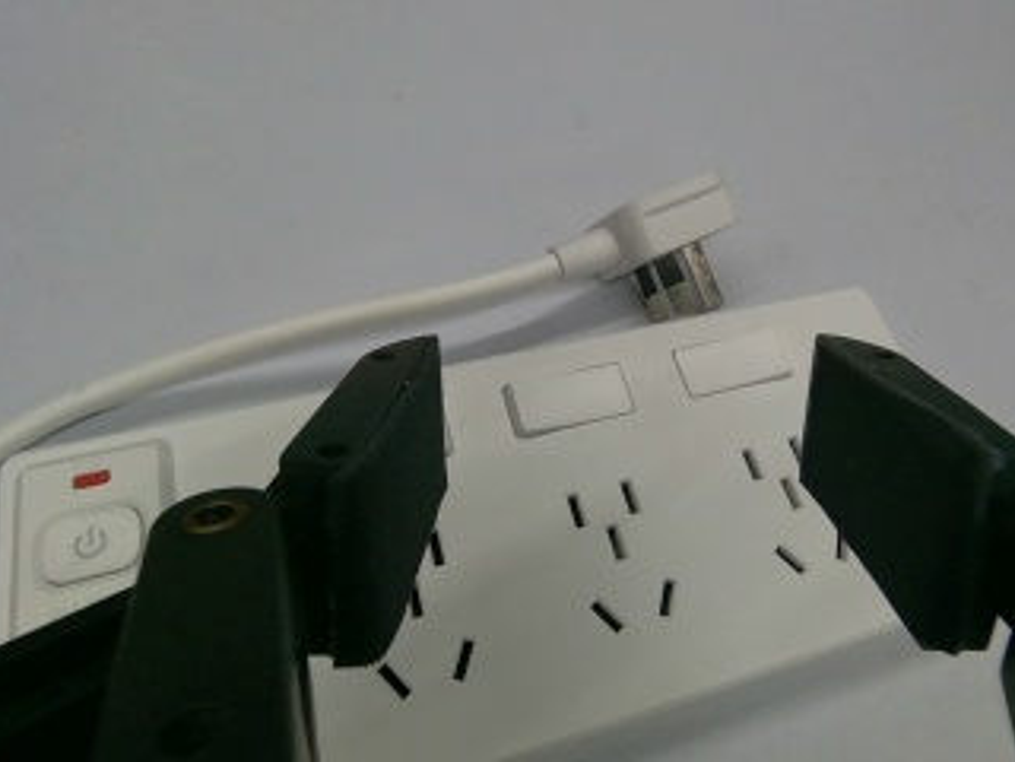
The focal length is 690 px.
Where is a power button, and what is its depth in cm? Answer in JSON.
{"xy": [93, 538], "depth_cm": 13.5}
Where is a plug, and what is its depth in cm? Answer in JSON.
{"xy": [642, 242], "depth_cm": 18.0}
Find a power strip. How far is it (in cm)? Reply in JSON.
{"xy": [639, 576], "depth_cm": 14.7}
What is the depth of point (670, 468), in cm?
15.8
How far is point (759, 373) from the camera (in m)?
0.171
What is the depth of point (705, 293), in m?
0.199
